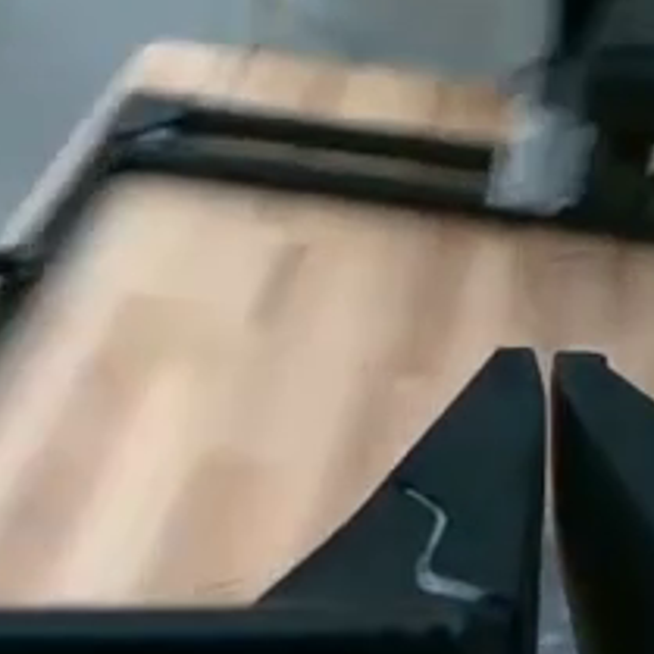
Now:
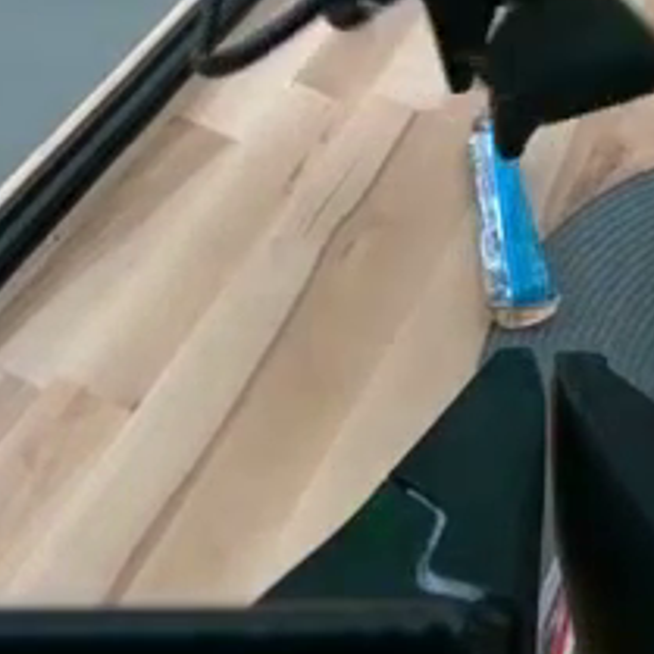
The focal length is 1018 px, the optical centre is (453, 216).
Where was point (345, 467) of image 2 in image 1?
out of view
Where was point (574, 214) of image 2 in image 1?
out of view
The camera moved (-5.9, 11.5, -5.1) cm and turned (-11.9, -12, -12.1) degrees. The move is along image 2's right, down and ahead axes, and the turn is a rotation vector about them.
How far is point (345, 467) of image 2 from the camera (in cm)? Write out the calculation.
In image 1: out of view, so can't triangulate
Depth by eye: about 45.2 cm
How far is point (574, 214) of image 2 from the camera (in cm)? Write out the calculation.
In image 1: out of view, so can't triangulate
Depth by eye: about 54.5 cm
